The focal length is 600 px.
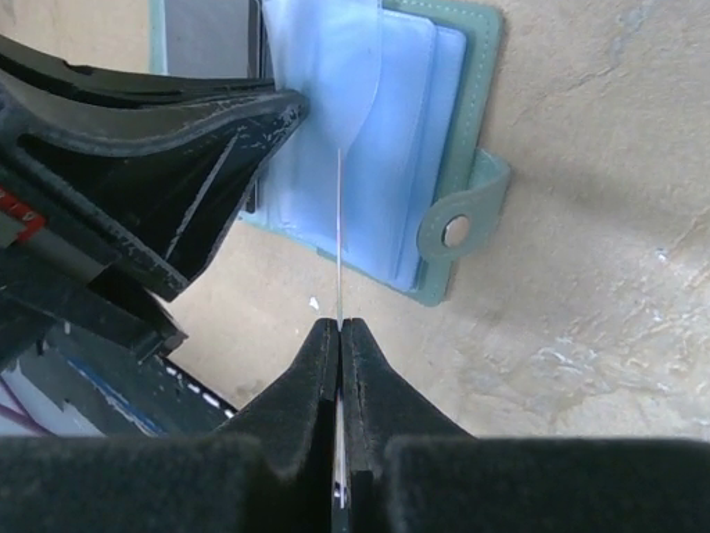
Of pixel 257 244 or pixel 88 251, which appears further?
pixel 257 244

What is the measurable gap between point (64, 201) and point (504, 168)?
4.98 inches

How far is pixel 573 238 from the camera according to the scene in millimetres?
187

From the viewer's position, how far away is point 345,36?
205 mm

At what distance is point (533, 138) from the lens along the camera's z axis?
18.3cm

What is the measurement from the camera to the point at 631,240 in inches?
6.94

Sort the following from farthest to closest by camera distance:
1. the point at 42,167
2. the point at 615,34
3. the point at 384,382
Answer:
the point at 615,34, the point at 42,167, the point at 384,382

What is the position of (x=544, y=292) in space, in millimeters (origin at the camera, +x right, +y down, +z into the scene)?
(62, 8, 199)

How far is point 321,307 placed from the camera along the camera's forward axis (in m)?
0.267

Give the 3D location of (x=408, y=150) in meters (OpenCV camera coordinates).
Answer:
(0.018, -0.039, 0.206)

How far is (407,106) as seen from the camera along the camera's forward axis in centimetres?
20.0

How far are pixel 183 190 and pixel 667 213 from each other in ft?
0.475

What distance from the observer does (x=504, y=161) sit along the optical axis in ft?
0.628

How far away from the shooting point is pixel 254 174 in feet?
0.717

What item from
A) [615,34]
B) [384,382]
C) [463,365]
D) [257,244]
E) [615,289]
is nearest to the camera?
[384,382]

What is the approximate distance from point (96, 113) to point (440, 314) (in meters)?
0.137

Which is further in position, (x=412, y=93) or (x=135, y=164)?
(x=412, y=93)

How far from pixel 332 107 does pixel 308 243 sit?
0.200 feet

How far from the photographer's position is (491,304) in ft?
0.700

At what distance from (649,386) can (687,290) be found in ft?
0.115

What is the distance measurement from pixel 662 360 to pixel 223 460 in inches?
7.15

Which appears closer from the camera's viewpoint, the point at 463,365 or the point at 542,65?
the point at 542,65

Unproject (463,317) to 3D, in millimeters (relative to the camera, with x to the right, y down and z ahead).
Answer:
(40, 19, 223)
